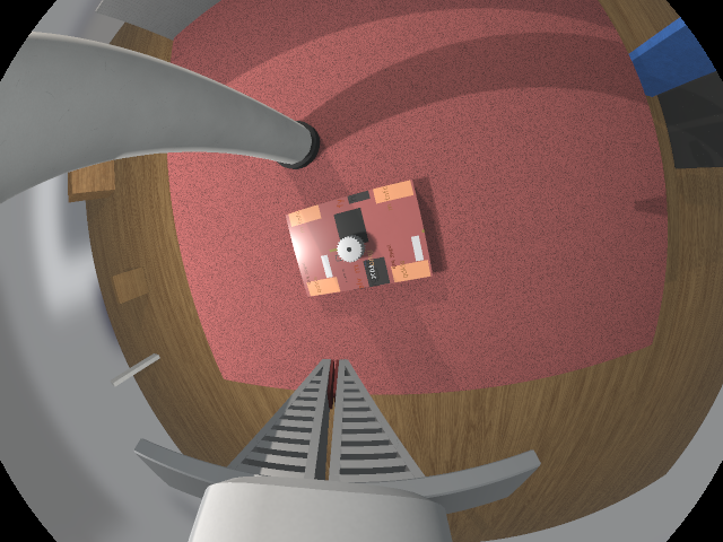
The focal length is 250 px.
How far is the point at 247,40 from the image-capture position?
0.376 meters

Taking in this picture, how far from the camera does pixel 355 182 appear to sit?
410 mm

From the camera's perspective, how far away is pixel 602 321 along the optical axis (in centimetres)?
34.3

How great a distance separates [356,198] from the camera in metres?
0.389

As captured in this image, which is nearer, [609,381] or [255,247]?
[255,247]

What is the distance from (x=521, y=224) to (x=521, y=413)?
1.593 meters

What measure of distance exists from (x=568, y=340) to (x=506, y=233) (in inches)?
10.43

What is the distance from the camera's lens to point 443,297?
420 mm

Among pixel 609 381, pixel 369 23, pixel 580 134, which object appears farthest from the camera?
pixel 609 381

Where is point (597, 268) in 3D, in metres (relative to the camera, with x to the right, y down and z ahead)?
(0.439, -0.005, 0.329)

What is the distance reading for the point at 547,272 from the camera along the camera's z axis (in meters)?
0.361

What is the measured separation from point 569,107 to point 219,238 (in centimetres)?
76.2

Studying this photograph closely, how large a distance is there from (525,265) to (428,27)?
0.468 m

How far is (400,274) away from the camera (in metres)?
0.402

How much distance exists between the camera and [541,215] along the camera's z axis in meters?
0.343

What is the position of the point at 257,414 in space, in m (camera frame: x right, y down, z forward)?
(-0.932, 1.284, 1.880)

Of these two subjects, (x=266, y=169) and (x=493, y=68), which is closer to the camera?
(x=493, y=68)
